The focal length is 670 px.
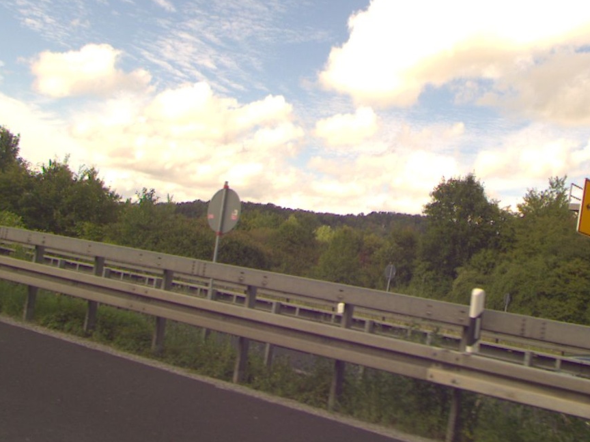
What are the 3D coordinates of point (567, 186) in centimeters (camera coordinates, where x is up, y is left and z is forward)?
(258, -2142, 5149)

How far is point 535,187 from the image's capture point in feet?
171

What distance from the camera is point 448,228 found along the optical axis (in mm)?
50801

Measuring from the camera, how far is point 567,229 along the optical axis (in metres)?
49.5

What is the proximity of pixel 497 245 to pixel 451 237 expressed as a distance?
392cm

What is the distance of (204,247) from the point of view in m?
32.3

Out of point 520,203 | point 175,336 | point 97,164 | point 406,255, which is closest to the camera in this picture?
point 175,336

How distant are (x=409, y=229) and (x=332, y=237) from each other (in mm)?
7041

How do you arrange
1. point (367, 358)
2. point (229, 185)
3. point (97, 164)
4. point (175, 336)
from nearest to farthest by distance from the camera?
point (367, 358)
point (175, 336)
point (229, 185)
point (97, 164)

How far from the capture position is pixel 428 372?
19.7ft

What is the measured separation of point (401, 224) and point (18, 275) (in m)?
50.1

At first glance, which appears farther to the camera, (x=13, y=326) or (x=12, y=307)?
(x=12, y=307)

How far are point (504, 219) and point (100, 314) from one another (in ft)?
152

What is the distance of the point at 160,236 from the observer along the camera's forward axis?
33718mm

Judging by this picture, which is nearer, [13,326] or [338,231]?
[13,326]

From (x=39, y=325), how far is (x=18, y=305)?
1155 millimetres

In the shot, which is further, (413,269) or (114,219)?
(413,269)

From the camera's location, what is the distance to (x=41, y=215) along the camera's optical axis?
4242 cm

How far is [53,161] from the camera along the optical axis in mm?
44660

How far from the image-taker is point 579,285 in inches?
1631

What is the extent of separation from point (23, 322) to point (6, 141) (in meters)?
74.7

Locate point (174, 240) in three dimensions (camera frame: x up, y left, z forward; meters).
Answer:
(-0.91, 5.74, 32.96)

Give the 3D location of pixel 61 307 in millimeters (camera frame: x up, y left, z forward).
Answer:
(-1257, 3480, 10346)
